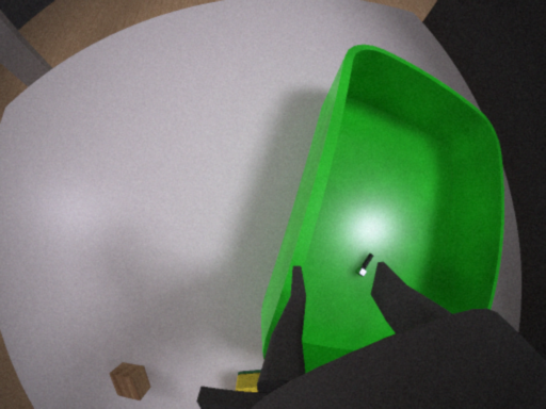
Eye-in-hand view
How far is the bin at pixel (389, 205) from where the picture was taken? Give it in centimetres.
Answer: 21.4 cm, roughly.
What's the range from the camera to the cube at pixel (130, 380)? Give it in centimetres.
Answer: I'd estimate 14.0 cm.
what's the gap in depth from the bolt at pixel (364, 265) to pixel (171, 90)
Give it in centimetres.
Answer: That's about 3.1 cm.
